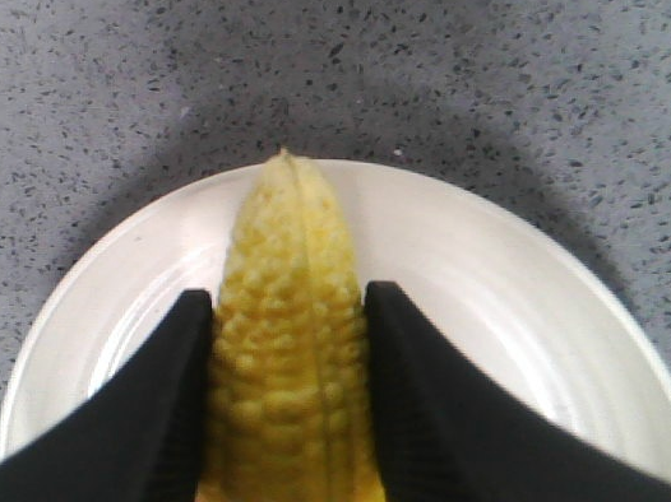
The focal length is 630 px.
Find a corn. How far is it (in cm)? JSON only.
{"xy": [290, 437], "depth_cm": 9.6}
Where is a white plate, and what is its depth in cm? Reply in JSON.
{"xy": [496, 284], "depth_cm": 17.0}
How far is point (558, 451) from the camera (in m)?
0.066
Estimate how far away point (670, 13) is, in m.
0.169
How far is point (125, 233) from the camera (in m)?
0.181
